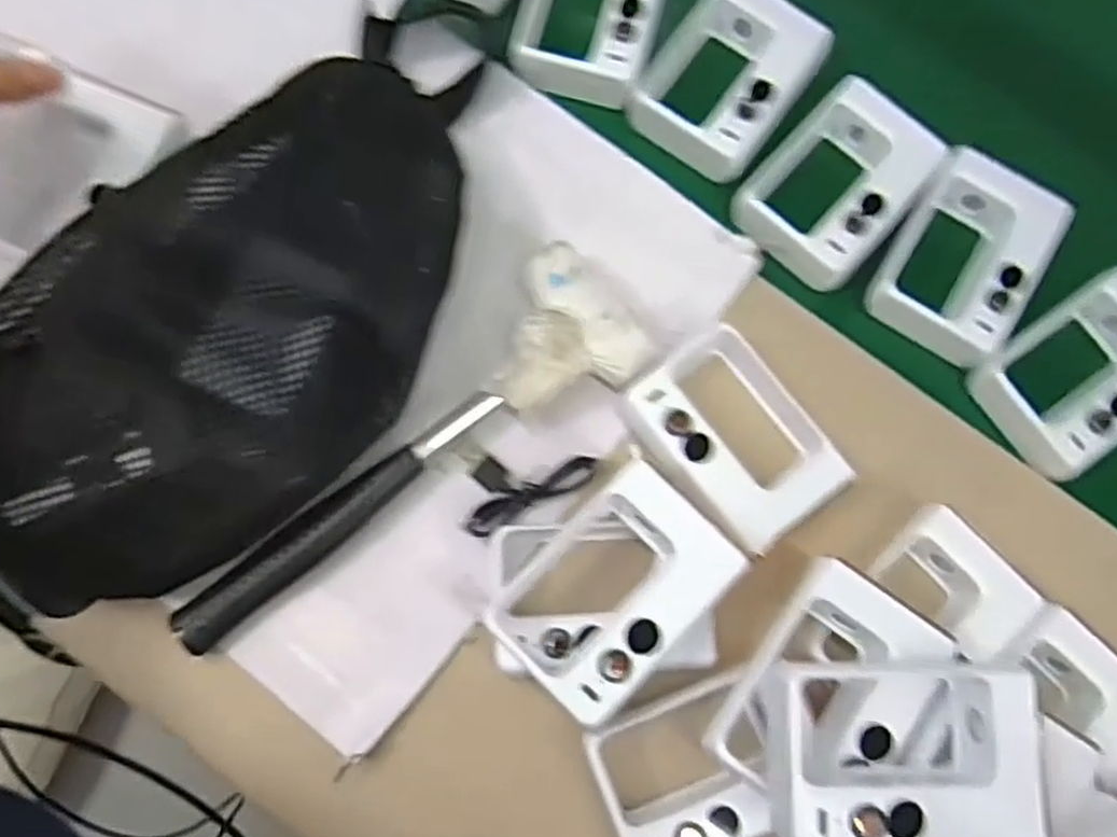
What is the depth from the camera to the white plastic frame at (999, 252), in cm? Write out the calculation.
Edges: (1019, 173), (918, 344)
Actual size parallel to the image plane ≈ 10.1 cm
Apparent size = √((1019 − 918)² + (344 − 173)²) = 199 px
Focal length ≈ 820 px
Depth = focal length × actual size ÷ apparent size = 820 × 10.1 ÷ 199 = 41.6 cm
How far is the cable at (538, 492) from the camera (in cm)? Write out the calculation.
Edges: (465, 529), (599, 459)
Actual size parallel to the image plane ≈ 7.1 cm
Apparent size = √((599 − 465)² + (529 − 459)²) = 151 px
Depth = focal length × actual size ÷ apparent size = 820 × 7.1 ÷ 151 = 38.6 cm
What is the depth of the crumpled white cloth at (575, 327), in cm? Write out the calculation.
Edges: (552, 243), (551, 403)
Actual size parallel to the image plane ≈ 7.6 cm
Apparent size = √((552 − 551)² + (403 − 243)²) = 160 px
Depth = focal length × actual size ÷ apparent size = 820 × 7.6 ÷ 160 = 39.0 cm
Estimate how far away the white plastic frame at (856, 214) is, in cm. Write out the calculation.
Edges: (904, 111), (771, 258)
Actual size parallel to the image plane ≈ 10.1 cm
Apparent size = √((904 − 771)² + (258 − 111)²) = 198 px
Depth = focal length × actual size ÷ apparent size = 820 × 10.1 ÷ 198 = 41.8 cm
